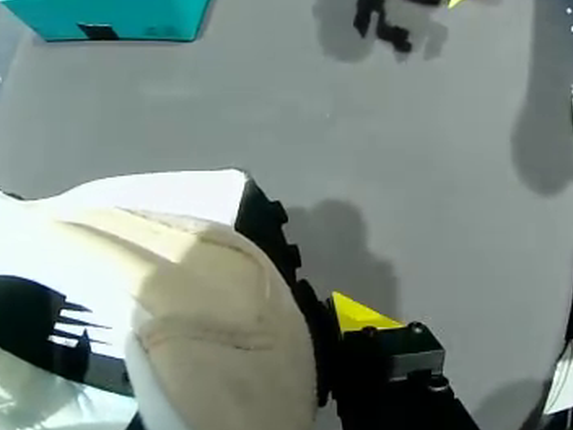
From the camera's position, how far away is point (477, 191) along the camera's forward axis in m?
0.40

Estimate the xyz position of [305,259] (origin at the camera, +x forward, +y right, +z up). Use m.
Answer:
(0.404, 0.021, -0.053)

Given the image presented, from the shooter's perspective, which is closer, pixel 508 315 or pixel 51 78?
pixel 508 315

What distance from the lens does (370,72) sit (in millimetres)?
414

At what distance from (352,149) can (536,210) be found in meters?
0.29

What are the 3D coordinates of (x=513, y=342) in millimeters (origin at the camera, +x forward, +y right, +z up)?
(388, 313, -194)

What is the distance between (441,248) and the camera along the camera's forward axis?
0.40 metres

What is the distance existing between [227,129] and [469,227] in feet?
1.09

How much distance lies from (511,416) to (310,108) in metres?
0.55

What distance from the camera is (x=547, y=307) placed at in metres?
0.39

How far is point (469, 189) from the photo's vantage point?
403 millimetres

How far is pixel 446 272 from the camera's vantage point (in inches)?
15.67

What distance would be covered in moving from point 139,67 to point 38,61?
0.725ft

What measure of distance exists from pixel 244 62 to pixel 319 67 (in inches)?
3.90

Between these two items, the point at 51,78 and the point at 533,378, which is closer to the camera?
the point at 533,378

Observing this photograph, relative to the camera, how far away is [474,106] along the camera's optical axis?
408 millimetres

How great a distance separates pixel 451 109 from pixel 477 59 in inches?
4.07

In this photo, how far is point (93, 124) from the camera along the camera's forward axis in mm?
419

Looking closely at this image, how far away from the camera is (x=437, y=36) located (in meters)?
0.41

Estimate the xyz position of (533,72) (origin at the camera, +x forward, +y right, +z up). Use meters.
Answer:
(0.407, 0.389, 0.215)
